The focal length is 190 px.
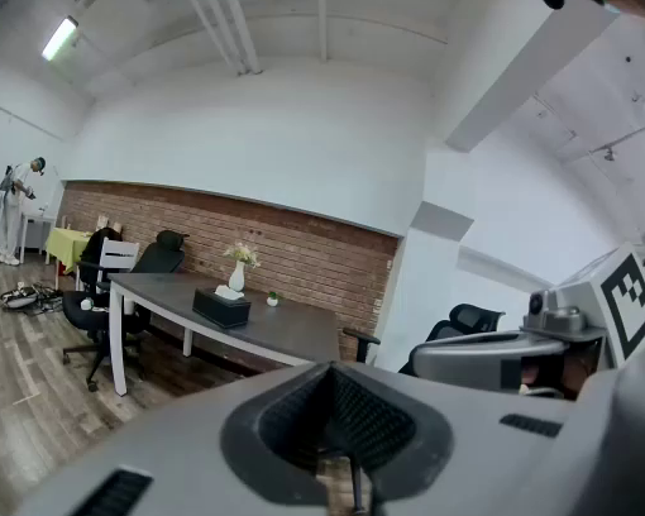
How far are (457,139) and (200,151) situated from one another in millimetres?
2051

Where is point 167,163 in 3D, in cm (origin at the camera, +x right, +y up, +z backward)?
(-146.3, 91.4, -144.3)

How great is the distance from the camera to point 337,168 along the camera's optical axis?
4.472ft

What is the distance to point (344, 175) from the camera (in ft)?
4.45

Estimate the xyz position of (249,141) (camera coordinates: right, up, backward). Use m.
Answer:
(-0.603, 0.977, -1.415)

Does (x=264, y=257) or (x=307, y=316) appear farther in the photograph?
(x=264, y=257)

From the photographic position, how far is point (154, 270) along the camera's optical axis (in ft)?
3.89

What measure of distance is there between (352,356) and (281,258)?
946mm

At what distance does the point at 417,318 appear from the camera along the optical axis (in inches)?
46.72

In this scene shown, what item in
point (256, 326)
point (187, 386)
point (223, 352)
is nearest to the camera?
point (256, 326)

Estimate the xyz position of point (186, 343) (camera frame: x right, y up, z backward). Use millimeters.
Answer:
(-1185, -721, -1361)

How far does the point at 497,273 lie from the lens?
1.34 m

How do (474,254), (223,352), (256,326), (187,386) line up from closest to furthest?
1. (256,326)
2. (187,386)
3. (474,254)
4. (223,352)

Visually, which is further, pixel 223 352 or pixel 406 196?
pixel 223 352

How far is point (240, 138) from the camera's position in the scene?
4.662 ft

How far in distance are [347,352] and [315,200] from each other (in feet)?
3.85

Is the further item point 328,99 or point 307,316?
point 328,99

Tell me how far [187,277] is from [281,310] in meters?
0.74

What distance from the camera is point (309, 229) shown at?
4.846ft

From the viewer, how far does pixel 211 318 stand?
25.49 inches

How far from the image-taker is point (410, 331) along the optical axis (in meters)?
1.18

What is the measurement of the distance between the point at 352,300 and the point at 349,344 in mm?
349

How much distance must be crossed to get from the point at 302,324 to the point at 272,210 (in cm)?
96.7
